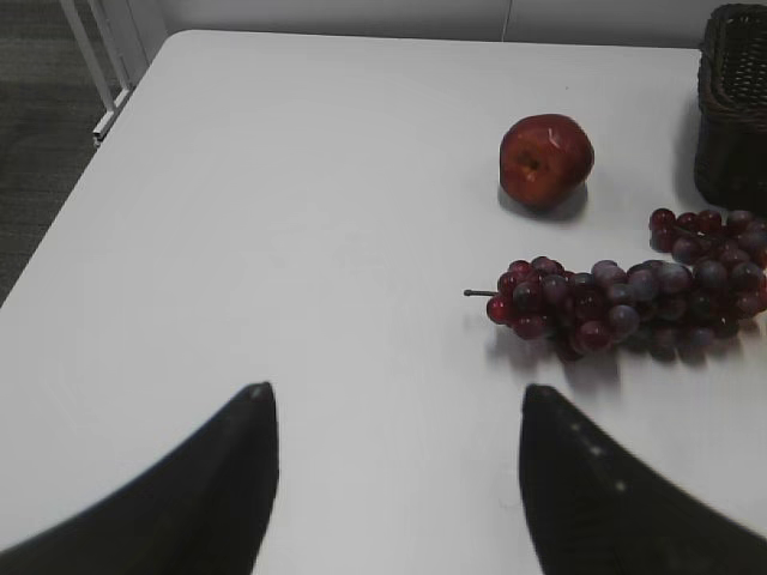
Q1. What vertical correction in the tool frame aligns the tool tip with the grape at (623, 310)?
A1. down 8.4 centimeters

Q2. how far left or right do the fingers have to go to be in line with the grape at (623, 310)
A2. right 14.5 centimeters

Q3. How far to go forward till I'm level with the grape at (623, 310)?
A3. 23.4 centimeters

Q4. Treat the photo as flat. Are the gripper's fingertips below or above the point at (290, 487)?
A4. above

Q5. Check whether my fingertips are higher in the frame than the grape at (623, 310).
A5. no

